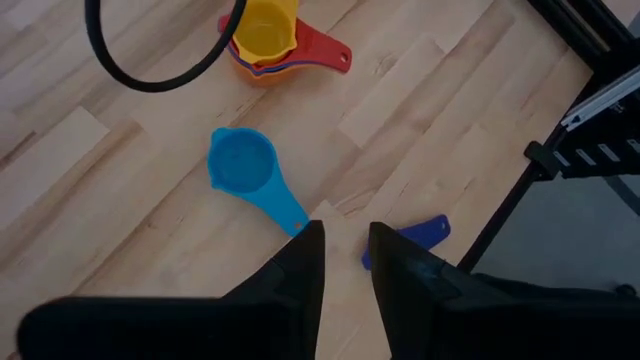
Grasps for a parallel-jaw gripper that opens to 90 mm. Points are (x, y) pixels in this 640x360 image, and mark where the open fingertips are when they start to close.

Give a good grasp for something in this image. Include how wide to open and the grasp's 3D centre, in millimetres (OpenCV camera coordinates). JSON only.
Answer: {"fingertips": [[240, 208], [281, 144]], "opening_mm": 90, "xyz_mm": [-71, -8, 378]}

